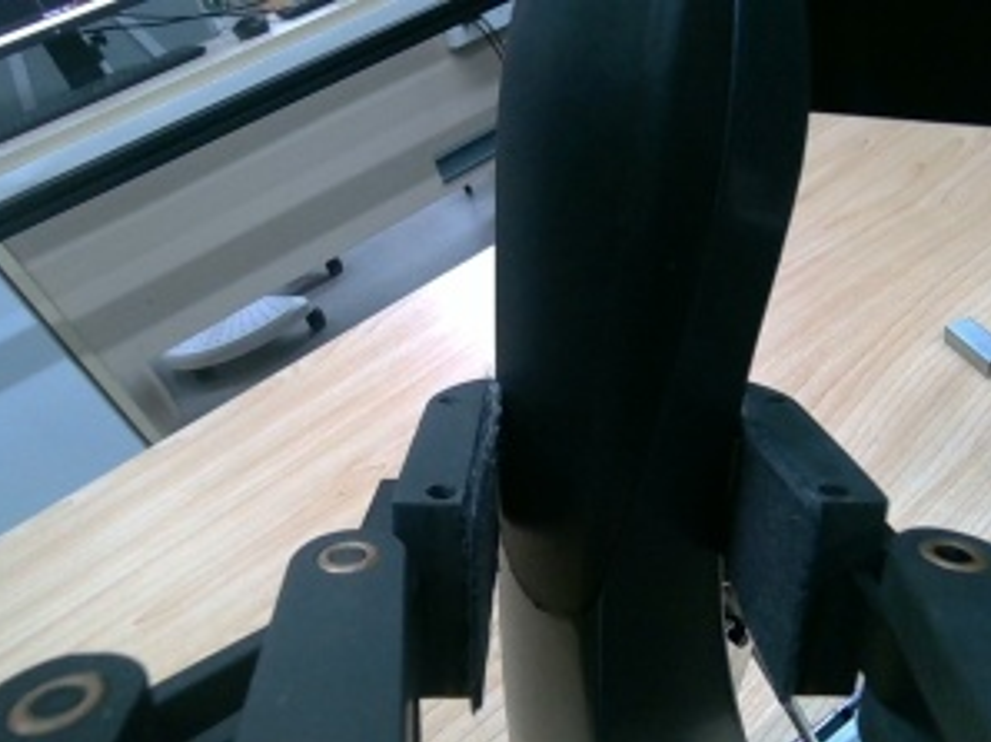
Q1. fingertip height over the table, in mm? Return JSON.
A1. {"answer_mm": 175}

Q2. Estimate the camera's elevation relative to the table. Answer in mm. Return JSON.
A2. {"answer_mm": 248}

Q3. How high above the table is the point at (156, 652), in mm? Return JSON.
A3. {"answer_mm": 0}

